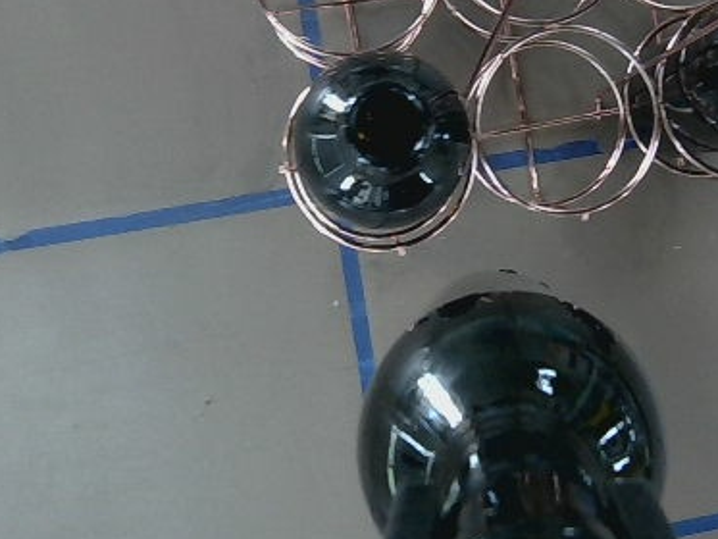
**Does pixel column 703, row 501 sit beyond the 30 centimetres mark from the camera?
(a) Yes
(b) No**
a

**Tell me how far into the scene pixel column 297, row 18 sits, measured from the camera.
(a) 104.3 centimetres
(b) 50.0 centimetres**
b

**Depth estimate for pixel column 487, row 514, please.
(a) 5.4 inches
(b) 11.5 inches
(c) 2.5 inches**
a

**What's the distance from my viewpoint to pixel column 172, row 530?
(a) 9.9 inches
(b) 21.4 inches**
b

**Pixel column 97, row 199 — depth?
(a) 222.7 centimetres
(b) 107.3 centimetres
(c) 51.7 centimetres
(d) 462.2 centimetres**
c

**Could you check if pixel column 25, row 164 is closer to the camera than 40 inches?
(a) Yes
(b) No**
a

